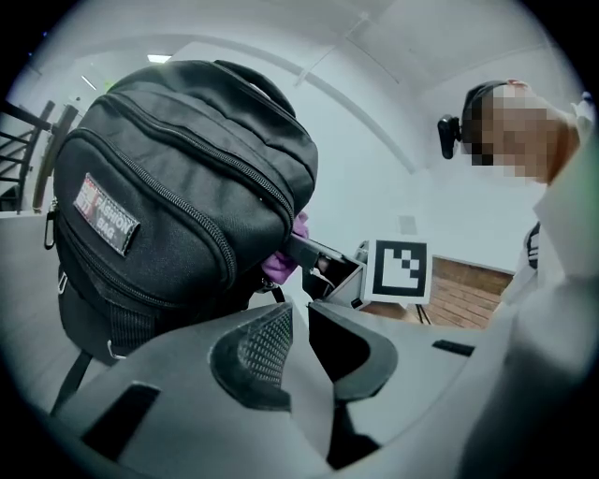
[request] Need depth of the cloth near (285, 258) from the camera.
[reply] About 18.8cm.
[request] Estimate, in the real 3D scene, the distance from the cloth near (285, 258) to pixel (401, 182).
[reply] It's about 133.6cm.
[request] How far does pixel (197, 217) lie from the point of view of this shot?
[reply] Depth: 6.9cm.
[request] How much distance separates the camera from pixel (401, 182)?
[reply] Around 103.8cm.
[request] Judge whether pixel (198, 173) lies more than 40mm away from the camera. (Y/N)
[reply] Y
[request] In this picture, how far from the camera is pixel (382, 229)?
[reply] Roughly 99.3cm from the viewpoint.
